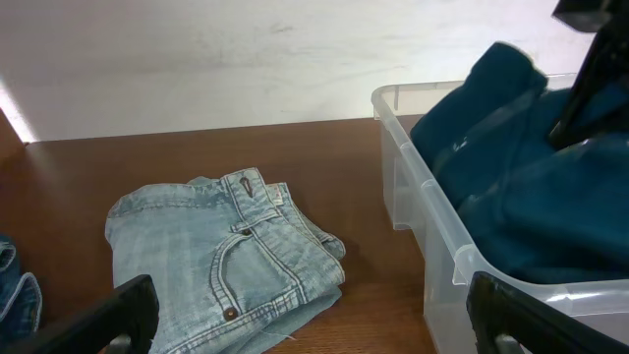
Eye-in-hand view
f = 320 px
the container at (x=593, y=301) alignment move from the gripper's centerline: 11.0 cm right, 2.6 cm down
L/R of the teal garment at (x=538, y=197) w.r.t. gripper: Right
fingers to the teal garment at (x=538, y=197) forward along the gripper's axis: 11.2 cm
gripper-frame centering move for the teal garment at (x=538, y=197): 14.8 cm right, 3.1 cm down
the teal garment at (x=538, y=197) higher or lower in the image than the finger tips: Higher
